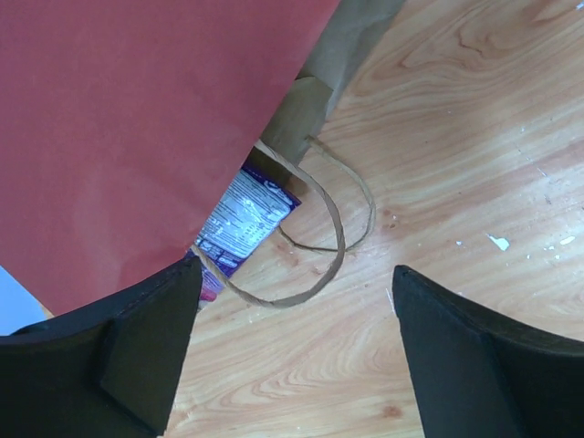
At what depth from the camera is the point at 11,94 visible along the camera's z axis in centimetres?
21.9

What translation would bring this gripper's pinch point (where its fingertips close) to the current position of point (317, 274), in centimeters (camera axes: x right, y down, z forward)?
(1.8, 2.6, 16.0)

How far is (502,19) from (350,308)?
0.783 feet

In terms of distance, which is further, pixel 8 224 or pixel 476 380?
pixel 8 224

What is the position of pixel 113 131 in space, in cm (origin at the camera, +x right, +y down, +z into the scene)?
(-10.6, -5.2, 20.4)

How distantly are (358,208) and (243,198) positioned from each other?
0.301 ft

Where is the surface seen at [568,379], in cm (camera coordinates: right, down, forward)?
(4.0, 2.3, 5.2)

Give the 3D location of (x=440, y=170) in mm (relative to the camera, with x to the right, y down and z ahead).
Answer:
(106, -39, 263)

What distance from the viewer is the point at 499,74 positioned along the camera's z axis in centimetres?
24.0

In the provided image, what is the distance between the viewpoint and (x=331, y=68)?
0.868 feet

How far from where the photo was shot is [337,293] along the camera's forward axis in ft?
1.006

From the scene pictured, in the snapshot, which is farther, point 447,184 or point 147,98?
point 447,184

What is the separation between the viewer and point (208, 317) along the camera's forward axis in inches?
13.90

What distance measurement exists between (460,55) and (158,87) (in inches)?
7.88

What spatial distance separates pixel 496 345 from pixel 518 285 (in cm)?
23.0

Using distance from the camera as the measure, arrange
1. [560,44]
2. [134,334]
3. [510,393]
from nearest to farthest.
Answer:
[510,393], [134,334], [560,44]

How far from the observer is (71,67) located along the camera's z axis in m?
0.203

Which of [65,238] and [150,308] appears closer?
[150,308]

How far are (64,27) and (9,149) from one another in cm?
8.9

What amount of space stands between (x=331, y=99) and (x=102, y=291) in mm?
211

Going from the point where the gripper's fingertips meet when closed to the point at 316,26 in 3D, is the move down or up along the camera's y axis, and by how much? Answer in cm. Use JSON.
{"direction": "up", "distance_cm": 10.9}

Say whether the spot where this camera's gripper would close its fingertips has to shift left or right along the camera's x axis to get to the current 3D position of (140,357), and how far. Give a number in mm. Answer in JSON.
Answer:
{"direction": "left", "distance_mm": 41}

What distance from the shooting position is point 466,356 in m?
0.082

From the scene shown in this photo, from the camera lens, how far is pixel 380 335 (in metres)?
0.303

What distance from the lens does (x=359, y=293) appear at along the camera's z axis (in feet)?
0.987

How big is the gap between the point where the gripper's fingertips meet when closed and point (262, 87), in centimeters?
9.2

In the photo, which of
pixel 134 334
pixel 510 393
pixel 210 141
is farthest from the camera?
pixel 210 141
